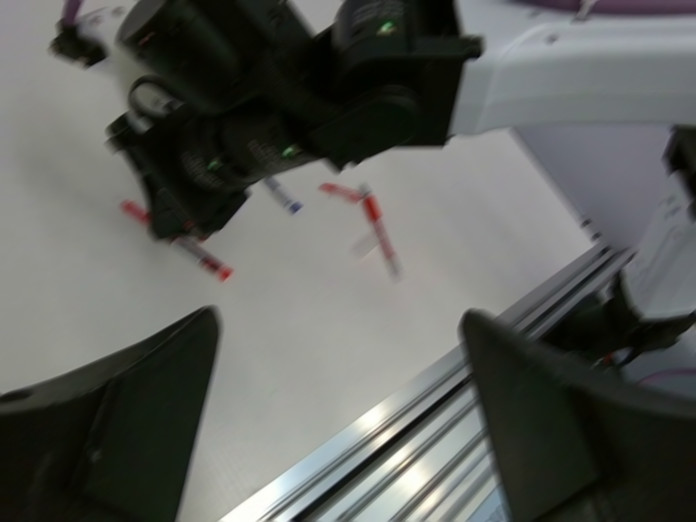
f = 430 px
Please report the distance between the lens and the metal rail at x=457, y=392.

462 mm

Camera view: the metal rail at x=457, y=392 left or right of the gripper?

Right

